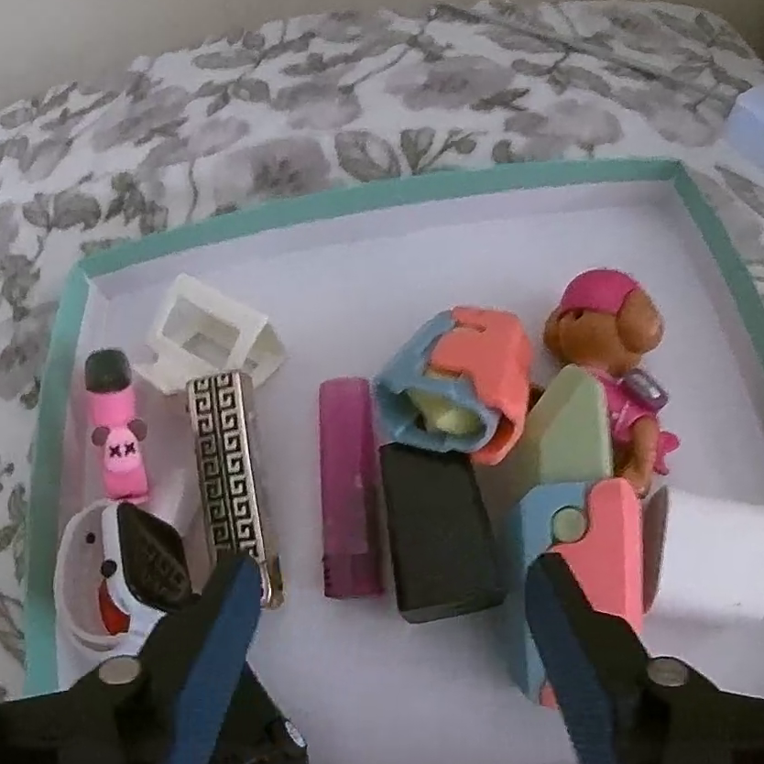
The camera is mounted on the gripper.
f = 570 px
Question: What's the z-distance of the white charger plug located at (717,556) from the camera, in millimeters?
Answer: 150 mm.

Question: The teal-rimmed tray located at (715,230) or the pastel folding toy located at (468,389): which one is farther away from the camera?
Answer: The teal-rimmed tray.

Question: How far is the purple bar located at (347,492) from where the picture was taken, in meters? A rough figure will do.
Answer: 0.19 m.

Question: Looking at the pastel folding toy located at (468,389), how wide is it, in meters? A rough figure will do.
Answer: 0.04 m.

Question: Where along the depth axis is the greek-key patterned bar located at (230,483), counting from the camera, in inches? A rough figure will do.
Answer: 7 in.

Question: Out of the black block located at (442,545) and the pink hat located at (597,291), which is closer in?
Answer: The black block.

